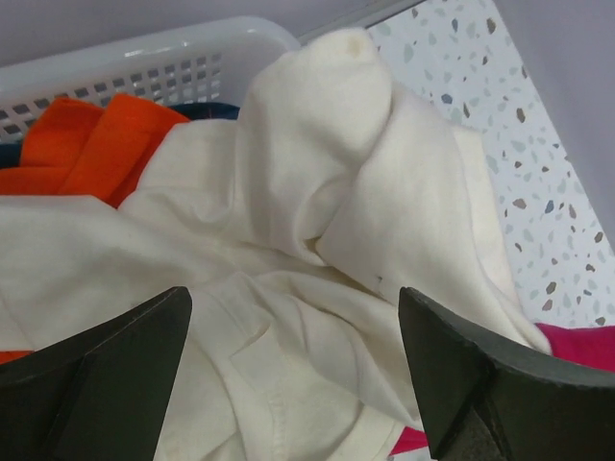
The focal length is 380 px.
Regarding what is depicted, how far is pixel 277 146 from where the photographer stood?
17.9 centimetres

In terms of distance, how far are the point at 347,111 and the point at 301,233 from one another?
6.2 centimetres

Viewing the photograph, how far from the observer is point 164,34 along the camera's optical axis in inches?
8.52

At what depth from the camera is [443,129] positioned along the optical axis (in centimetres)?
17.9

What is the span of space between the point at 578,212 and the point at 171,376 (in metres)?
0.555

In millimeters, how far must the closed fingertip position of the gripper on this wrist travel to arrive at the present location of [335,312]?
51

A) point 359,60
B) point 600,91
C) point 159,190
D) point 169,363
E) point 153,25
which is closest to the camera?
point 169,363

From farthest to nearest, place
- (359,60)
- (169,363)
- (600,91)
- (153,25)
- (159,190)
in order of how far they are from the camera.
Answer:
(600,91) > (153,25) > (159,190) > (359,60) > (169,363)

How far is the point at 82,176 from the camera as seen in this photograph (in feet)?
0.700

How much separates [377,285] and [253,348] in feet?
0.238

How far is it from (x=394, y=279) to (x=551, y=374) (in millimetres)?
109

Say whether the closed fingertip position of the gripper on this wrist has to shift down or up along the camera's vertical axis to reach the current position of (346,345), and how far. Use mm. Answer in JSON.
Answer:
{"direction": "down", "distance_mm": 32}

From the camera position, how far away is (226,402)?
19.0cm

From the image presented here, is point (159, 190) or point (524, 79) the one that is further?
point (524, 79)

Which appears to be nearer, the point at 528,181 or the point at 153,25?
the point at 153,25

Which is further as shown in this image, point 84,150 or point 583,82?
point 583,82

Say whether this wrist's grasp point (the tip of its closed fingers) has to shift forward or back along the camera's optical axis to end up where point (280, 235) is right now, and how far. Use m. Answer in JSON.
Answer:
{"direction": "forward", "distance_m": 0.044}

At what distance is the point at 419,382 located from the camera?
0.122m

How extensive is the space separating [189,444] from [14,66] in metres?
0.209

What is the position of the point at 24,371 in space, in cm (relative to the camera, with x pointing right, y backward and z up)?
(-5.5, -7.1, -2.6)

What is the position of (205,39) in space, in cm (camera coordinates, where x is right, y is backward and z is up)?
(-6.6, -22.5, 11.8)

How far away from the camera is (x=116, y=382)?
0.092 meters

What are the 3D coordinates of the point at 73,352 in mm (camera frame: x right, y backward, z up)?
(-54, -83, -27)

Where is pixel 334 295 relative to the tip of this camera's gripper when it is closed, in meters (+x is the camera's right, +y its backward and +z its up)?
(0.019, -0.042, -0.007)

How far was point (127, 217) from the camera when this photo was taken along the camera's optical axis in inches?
7.43

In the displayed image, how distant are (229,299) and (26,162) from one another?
0.148 m

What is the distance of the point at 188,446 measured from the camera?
18.3 centimetres
